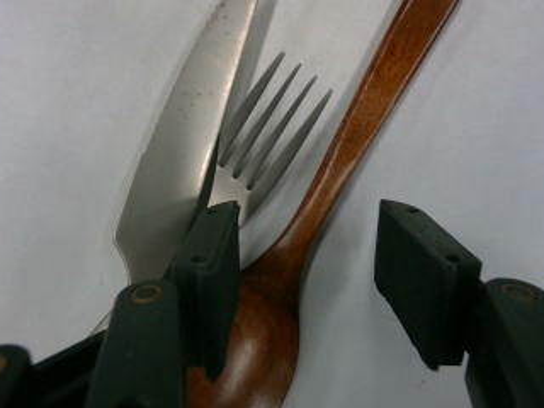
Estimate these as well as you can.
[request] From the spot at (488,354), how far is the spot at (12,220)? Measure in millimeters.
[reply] 138 mm
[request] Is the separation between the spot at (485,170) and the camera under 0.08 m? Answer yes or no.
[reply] no
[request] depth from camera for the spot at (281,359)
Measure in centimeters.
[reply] 11.1 cm
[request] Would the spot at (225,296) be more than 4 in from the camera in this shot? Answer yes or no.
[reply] no
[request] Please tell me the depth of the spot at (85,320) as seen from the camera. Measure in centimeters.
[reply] 12.1 cm
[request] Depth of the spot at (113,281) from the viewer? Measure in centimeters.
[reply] 12.1 cm
